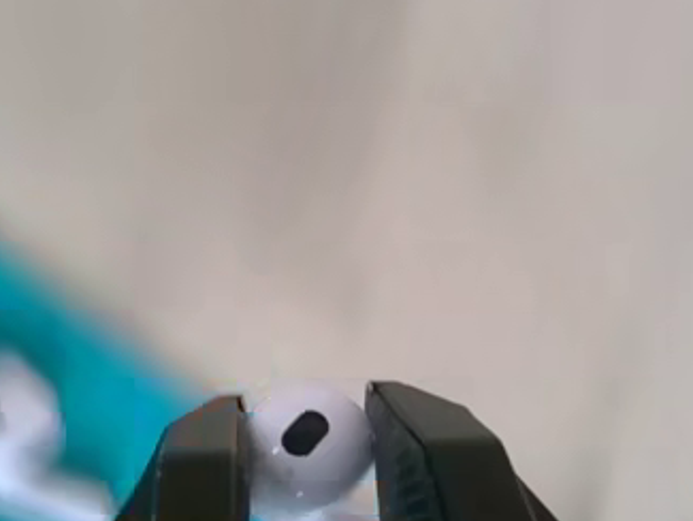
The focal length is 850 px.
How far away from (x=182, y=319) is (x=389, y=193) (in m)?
0.04

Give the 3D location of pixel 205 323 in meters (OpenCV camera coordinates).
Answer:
(-0.025, 0.011, 0.145)

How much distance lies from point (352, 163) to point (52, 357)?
64 mm

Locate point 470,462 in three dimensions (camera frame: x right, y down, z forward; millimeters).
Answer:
(11, 18, 75)

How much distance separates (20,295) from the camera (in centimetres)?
13.5

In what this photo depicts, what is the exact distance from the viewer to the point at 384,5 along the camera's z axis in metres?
0.16

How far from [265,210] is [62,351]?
4.3 centimetres

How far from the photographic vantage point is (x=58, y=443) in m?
0.14

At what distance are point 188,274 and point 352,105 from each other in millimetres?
44

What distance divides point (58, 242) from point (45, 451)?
0.117ft

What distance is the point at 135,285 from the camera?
14.1cm

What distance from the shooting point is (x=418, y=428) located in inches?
3.19

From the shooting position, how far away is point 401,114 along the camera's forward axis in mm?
162

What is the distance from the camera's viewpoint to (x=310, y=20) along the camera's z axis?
6.21 inches

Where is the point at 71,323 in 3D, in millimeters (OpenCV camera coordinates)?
(-46, 10, 137)

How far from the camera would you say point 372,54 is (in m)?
0.16

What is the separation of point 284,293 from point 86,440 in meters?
0.04

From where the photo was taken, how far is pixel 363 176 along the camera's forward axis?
15.9 centimetres
